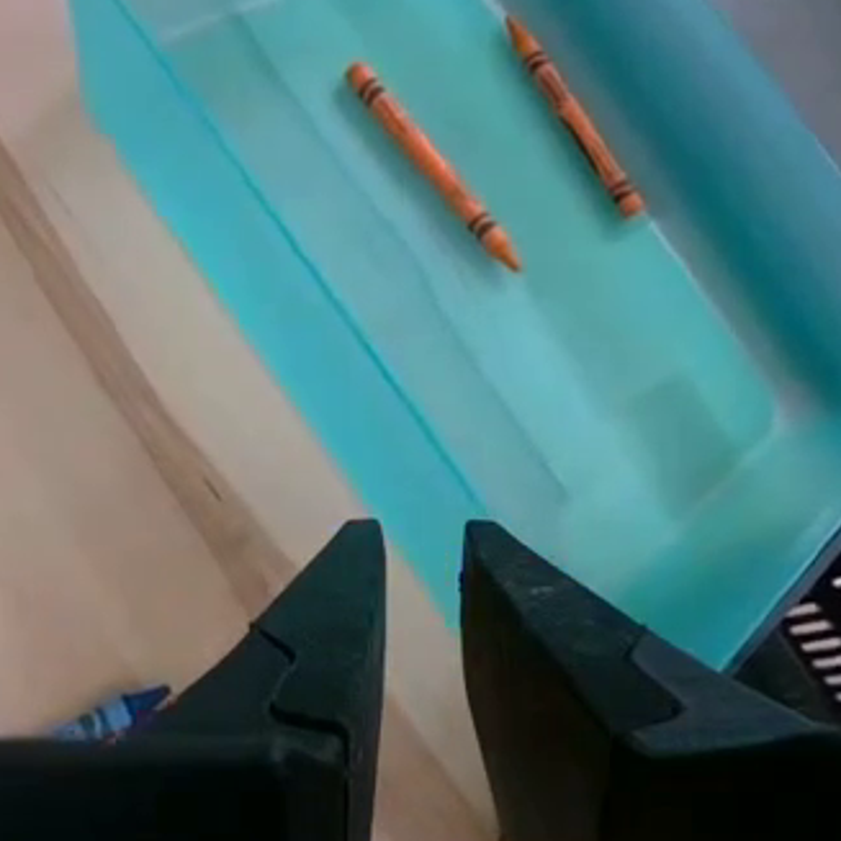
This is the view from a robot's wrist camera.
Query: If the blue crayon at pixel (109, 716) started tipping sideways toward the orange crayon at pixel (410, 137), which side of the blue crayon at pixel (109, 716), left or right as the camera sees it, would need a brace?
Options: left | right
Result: right
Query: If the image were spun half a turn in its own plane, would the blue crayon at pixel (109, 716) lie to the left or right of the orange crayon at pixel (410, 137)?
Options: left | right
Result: right
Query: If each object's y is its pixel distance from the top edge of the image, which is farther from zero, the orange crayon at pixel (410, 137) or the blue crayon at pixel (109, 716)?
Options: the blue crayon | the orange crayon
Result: the blue crayon
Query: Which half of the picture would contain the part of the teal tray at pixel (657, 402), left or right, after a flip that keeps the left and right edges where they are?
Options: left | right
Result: right
